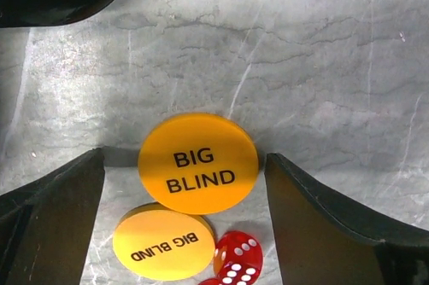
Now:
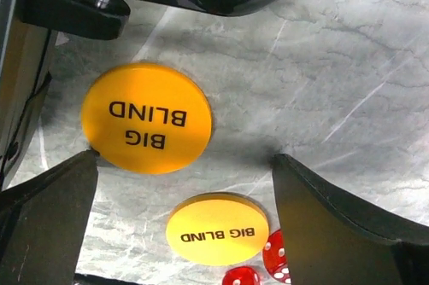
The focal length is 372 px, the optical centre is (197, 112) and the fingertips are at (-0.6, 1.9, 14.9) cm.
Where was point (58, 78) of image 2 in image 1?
out of view
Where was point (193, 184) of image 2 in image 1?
[121, 203]
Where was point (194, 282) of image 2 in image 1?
out of view
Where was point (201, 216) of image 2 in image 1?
[139, 231]
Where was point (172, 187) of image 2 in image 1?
[104, 210]
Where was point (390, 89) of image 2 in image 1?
[260, 68]
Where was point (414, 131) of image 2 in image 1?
[306, 105]
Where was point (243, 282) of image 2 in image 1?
out of view
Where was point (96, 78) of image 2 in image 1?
out of view
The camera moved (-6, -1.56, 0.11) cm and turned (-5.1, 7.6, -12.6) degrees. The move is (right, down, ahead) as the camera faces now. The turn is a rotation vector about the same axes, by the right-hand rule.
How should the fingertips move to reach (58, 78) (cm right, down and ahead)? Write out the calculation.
In image 1: out of view, so can't triangulate
Estimated depth ≈ 13.3 cm
Right of the camera = (x - centre x) * depth / focal length = (58 - 197) * 13.3 / 372 = -5.0 cm
Down from the camera = (y - centre y) * depth / focal length = (78 - 112) * 13.3 / 372 = -1.2 cm
Offset = (right, down, depth) - fingertips = (-5.0, -1.2, 13.3) - (-0.6, 1.9, 14.9) = (-4.4, -3.1, -1.6) cm
Would closing now pinch that exact spot? no
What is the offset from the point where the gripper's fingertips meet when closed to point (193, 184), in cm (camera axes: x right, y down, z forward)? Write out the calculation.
In image 1: (121, 203)
Lens distortion: small
With the camera's turn undone = (121, 203) rotated by (5.1, -7.6, 12.6) degrees = (55, 147)
Parallax in x = 55 - 193 = -138 px
Pixels from centre = 55 - 197 = -142 px
Depth = (focal length * move right - pixels from centre * move ahead) / parallax = (372 * (-6) - (-142) * 0.11) / (-138) = (-2232 - (-15.62)) / (-138) = -2216.38 / (-138) = 16.1 cm
Right of the camera = (x - centre x) * depth / focal length = (193 - 197) * 16.1 / 372 = -0.2 cm
Down from the camera = (y - centre y) * depth / focal length = (184 - 112) * 16.1 / 372 = 3.1 cm
Offset = (right, down, depth) - fingertips = (-0.2, 3.1, 16.1) - (-0.6, 1.9, 14.9) = (0.4, 1.2, 1.2) cm
Would closing now pinch that exact spot? maybe
